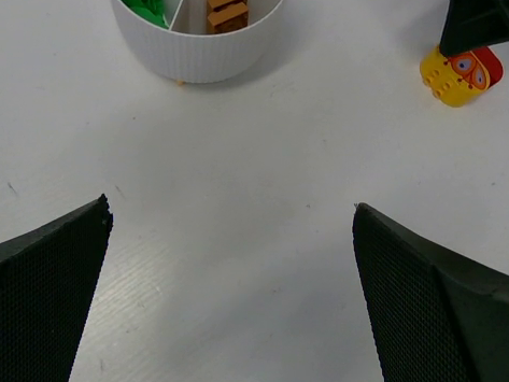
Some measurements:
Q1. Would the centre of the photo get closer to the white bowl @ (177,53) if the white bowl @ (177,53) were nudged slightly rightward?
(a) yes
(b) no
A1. a

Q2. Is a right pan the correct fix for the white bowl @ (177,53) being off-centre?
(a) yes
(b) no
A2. b

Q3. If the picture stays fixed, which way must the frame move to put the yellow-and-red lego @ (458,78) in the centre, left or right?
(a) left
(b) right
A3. b

